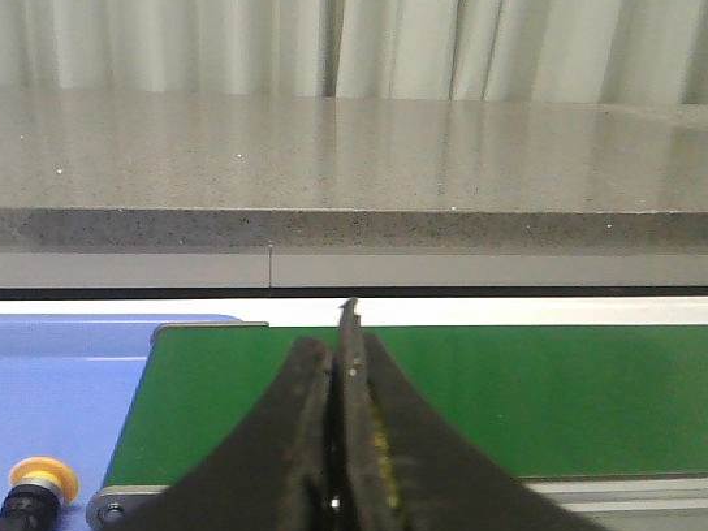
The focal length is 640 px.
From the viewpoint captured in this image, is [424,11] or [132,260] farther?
[424,11]

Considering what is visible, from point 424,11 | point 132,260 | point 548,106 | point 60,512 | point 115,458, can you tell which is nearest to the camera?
point 115,458

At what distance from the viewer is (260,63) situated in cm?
114.6

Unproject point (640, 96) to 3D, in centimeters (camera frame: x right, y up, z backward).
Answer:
(55.6, 32.8, -124.8)

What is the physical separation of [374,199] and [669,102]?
87.8 centimetres

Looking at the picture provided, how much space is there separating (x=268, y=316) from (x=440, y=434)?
21.00 inches

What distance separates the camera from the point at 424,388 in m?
0.39

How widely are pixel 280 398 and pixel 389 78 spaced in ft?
3.77

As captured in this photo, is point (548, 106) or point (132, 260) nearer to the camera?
point (132, 260)

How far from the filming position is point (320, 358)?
10.8cm

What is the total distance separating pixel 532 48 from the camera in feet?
3.88

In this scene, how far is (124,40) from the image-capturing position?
1.10 meters

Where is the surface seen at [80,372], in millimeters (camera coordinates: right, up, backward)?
(-214, -84, -501)

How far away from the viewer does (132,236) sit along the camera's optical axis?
1.948ft

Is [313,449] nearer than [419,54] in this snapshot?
Yes

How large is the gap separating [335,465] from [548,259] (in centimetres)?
58.9

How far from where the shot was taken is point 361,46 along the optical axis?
1.15 m

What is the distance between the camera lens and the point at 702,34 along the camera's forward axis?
1.21 meters

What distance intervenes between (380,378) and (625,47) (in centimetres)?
129.7

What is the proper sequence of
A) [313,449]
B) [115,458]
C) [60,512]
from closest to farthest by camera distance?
[313,449]
[115,458]
[60,512]

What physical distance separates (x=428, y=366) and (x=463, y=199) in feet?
0.95

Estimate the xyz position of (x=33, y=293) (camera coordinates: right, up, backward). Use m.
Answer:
(-0.307, -0.027, -0.608)

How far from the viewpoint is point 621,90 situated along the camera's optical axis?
1.25 meters
